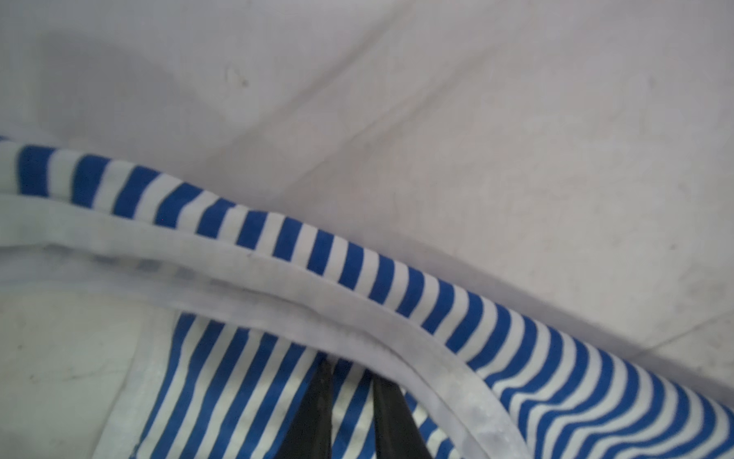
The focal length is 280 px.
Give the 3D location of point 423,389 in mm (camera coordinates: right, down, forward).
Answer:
(17, 46, 88)

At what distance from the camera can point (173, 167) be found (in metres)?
0.082

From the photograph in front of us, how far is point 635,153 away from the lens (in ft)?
0.273

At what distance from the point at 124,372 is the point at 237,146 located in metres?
0.088

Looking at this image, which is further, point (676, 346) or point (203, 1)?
point (676, 346)

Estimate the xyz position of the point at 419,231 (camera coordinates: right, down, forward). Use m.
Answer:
(0.016, 0.000, 0.088)

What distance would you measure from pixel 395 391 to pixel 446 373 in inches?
0.71

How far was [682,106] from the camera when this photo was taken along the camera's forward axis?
0.264ft

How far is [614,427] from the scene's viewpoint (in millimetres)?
95

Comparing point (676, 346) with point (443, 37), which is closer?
point (443, 37)

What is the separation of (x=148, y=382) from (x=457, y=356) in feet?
0.354

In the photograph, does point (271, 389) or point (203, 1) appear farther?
point (271, 389)

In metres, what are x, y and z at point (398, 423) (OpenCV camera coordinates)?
(0.007, 0.043, 0.068)

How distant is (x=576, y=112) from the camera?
0.080 meters

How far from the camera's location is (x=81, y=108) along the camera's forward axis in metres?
0.078

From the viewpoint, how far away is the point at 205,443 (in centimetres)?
10.1

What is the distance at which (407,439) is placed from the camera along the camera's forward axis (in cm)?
6.4

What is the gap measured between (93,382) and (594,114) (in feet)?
0.609

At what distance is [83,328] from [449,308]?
12.5cm

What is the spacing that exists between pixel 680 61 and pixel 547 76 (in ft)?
0.117

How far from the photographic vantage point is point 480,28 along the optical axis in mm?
75
